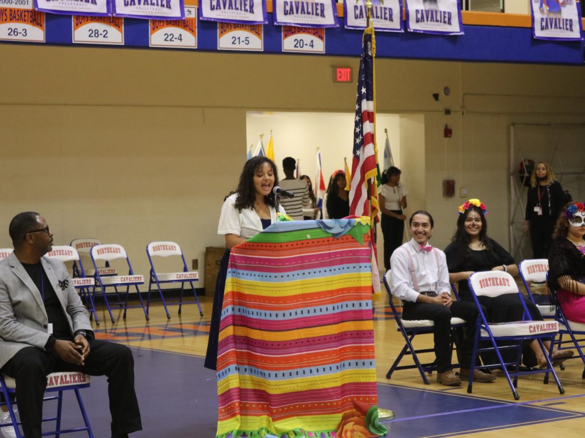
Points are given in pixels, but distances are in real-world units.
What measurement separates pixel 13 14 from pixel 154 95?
11.3 ft

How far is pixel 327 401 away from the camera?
4.87 meters

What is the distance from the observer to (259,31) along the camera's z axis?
10.0m

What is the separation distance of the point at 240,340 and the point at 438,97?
998 centimetres

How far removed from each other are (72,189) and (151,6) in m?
3.21

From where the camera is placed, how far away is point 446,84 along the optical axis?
565 inches

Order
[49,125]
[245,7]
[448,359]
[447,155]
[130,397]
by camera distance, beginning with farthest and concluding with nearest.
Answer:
1. [447,155]
2. [49,125]
3. [245,7]
4. [448,359]
5. [130,397]

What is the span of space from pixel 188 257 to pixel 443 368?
21.5 feet

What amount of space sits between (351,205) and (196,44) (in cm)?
460

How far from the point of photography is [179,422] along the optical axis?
5.52 m

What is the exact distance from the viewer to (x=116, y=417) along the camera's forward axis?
15.4 ft

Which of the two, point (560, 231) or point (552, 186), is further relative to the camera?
point (552, 186)

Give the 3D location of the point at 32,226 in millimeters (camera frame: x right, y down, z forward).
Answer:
(-1301, 37, 4731)

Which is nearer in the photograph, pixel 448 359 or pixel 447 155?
pixel 448 359

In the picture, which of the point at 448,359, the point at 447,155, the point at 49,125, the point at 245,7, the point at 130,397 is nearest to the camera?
the point at 130,397

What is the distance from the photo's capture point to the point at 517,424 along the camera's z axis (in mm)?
5292

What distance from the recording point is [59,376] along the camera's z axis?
4611 mm

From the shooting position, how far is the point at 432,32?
1096cm

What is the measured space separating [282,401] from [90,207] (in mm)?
7641

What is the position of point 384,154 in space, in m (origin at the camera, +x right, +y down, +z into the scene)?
(1.48, -1.04, 15.17)

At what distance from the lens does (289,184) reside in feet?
38.8

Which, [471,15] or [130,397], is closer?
[130,397]

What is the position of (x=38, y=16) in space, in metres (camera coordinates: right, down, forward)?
(-2.44, -1.95, 9.09)
